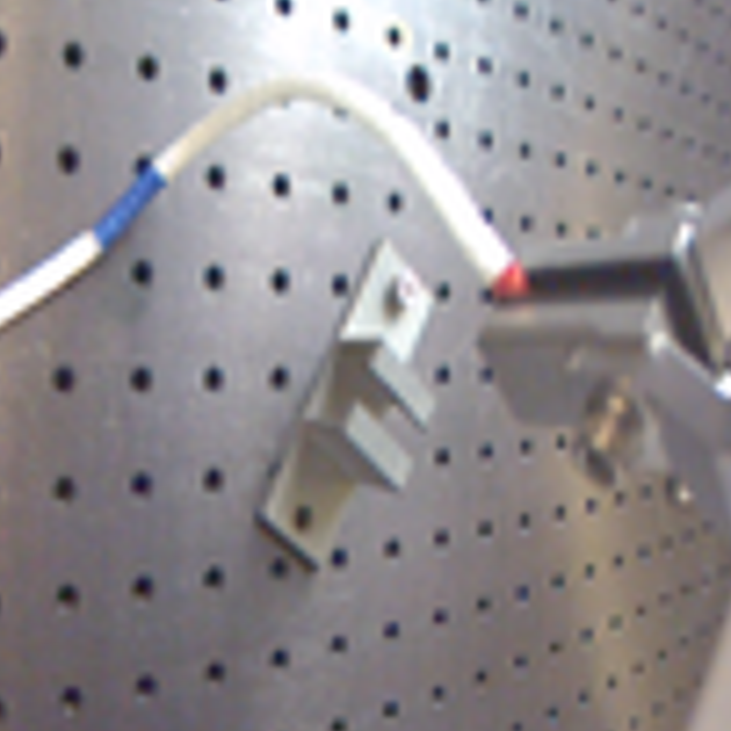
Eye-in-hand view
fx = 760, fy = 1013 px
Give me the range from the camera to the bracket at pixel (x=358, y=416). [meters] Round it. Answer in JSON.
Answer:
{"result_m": 0.24}
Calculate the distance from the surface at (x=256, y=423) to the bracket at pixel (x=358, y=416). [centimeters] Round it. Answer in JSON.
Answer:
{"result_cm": 3}
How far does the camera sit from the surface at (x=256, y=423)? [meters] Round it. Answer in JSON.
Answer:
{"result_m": 0.25}
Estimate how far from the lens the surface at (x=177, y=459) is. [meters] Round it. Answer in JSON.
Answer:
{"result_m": 0.23}
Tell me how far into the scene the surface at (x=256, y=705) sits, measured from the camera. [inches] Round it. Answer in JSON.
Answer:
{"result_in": 10}
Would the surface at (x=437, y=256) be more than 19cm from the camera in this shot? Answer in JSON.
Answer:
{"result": true}
